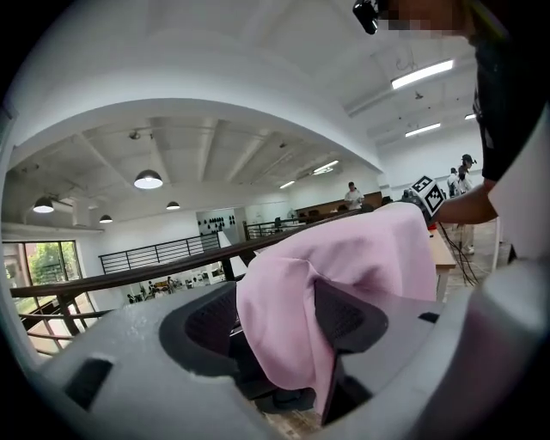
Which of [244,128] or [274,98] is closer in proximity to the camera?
[274,98]

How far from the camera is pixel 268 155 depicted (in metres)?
5.081

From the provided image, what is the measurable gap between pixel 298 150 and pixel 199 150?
3.759 meters

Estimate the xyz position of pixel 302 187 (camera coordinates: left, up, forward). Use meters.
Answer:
(-1.711, 1.969, 7.954)

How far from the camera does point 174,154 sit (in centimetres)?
350.2

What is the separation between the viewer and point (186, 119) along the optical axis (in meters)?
2.286

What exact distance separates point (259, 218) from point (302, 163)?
4179 mm

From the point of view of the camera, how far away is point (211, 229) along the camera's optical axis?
7957 millimetres

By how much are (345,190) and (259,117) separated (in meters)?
6.276

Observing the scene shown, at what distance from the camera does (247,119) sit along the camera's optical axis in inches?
46.95

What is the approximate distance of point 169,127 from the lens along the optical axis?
228.0cm

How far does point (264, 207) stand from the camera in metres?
8.094

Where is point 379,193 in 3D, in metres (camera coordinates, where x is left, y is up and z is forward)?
(-4.863, 1.175, 5.040)

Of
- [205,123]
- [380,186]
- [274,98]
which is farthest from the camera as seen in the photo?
[380,186]

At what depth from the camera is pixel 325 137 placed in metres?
1.789

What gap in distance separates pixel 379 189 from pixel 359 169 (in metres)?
1.328

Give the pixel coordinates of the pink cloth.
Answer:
[362, 257]

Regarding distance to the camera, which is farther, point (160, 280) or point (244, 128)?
point (160, 280)
